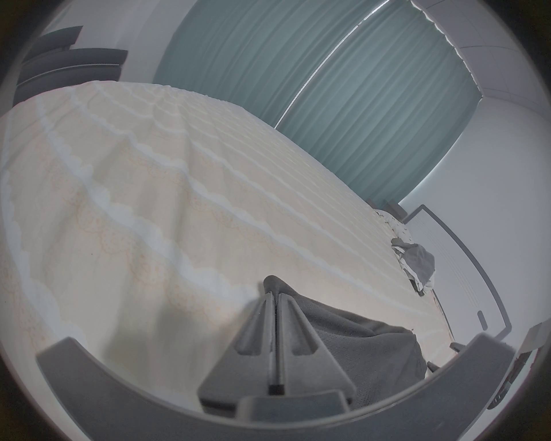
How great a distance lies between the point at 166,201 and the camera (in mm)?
103

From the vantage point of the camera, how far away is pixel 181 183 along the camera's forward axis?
125 mm

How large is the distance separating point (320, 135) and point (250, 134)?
1.163 metres

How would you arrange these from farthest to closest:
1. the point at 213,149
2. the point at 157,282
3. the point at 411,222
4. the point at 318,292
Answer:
the point at 411,222 > the point at 213,149 > the point at 318,292 > the point at 157,282

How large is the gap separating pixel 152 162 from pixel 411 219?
1959 mm

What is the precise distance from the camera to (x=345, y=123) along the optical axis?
119.9 centimetres

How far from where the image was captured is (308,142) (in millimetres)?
1369

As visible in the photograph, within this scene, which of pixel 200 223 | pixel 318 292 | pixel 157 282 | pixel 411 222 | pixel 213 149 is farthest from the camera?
pixel 411 222

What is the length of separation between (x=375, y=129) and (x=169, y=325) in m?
1.808

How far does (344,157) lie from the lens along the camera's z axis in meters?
1.393

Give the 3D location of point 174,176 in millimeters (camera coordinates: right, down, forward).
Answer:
(-97, -43, 125)

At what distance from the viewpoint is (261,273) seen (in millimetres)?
117

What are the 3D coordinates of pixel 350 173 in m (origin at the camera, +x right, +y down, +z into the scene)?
(0.818, -0.514, 1.479)

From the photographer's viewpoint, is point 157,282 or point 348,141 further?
point 348,141

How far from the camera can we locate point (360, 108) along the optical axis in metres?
1.085

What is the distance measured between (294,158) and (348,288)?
0.508 metres

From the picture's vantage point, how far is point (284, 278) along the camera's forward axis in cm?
12.8

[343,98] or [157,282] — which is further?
[343,98]

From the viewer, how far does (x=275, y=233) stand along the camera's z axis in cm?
16.4

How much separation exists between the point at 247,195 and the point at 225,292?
0.394 ft

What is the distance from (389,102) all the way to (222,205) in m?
1.825

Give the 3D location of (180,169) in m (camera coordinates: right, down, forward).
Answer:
(-0.098, -0.053, 0.136)

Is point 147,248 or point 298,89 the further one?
point 298,89
